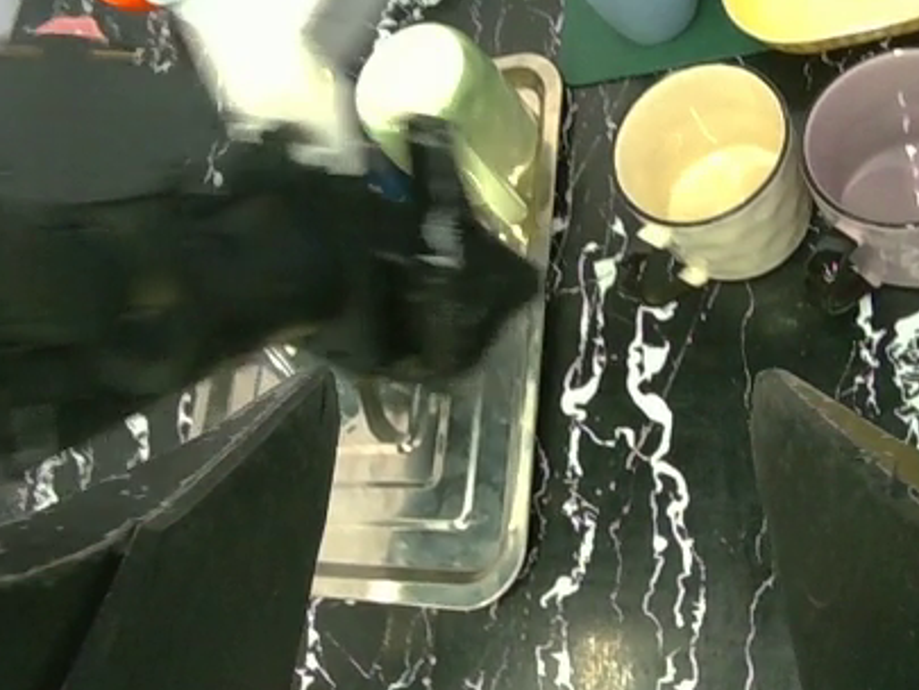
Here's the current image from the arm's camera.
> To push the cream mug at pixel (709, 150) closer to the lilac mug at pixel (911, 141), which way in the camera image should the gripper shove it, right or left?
Right
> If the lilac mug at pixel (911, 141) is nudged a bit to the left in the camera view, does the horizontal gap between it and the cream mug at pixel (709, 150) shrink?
Yes
